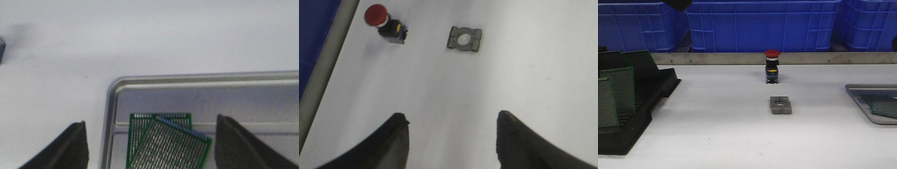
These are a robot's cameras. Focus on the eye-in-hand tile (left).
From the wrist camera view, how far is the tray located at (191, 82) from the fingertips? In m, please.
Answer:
0.163 m
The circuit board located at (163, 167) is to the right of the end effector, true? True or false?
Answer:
true
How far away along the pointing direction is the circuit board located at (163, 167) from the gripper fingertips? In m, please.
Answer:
0.094 m
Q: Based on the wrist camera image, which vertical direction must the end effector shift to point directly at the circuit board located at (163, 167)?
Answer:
down
